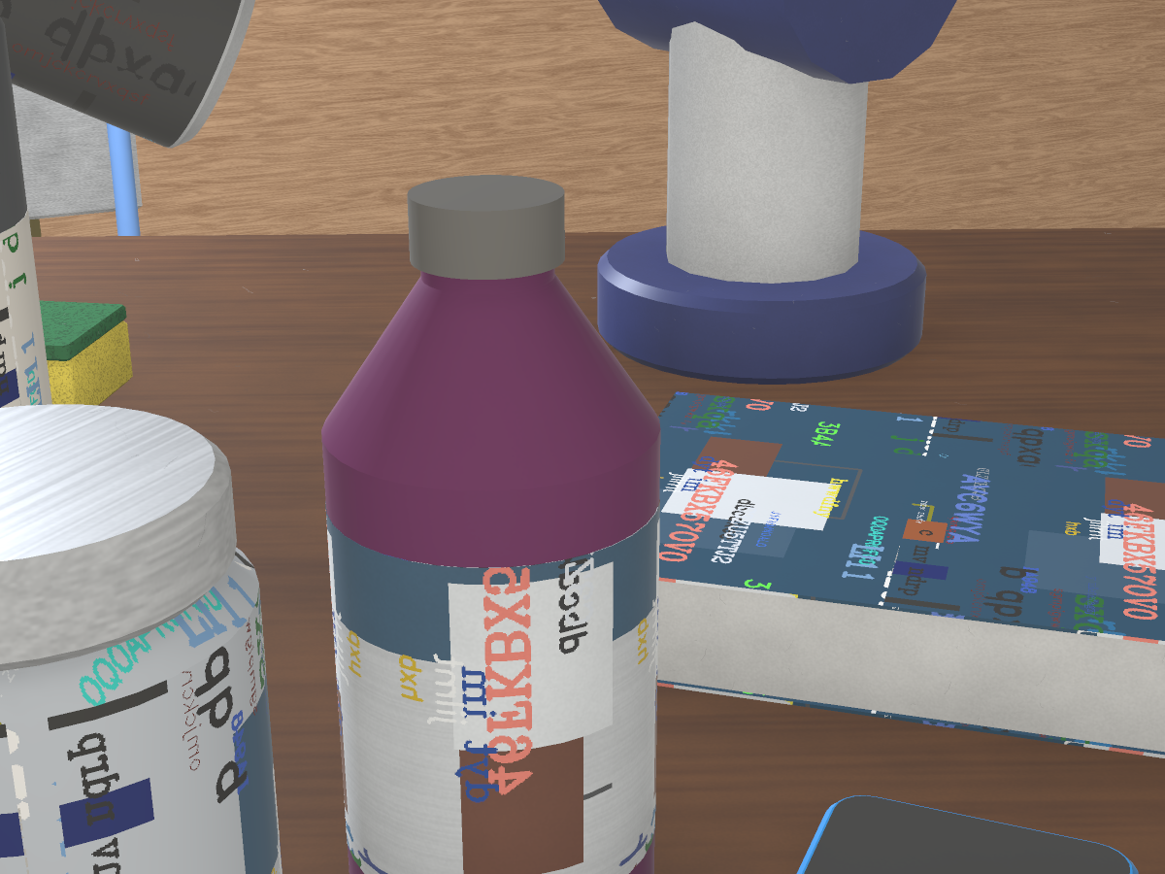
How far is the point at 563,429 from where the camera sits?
0.317 metres

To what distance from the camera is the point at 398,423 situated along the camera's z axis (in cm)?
31.8

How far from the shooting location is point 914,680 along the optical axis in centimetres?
44.1

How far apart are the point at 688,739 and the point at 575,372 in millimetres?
147

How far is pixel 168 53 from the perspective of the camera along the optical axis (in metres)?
0.498

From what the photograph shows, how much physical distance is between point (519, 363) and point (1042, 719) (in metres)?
0.194

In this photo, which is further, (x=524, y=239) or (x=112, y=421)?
(x=524, y=239)

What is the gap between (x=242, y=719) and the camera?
0.785 feet

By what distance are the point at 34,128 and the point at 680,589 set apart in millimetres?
1847

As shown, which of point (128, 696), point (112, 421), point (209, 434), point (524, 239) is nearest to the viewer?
point (128, 696)

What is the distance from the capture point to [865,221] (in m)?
4.012

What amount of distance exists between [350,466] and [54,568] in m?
0.113

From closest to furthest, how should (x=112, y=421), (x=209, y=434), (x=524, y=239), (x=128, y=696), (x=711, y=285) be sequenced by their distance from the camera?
(x=128, y=696)
(x=112, y=421)
(x=524, y=239)
(x=209, y=434)
(x=711, y=285)

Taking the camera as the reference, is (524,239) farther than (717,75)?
No

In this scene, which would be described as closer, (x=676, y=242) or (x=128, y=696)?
(x=128, y=696)

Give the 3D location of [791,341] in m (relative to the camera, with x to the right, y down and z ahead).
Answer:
(0.083, -0.038, 0.677)

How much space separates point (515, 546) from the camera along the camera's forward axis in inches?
12.43

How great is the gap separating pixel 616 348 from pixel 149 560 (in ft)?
1.660

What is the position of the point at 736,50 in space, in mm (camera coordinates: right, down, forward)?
(60, -151, 667)

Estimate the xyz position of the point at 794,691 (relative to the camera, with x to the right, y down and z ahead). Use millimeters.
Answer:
(56, 68, 452)

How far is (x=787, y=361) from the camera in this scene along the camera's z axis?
2.231 feet

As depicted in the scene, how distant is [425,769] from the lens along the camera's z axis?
0.335 m

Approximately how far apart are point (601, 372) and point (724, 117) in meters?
0.373
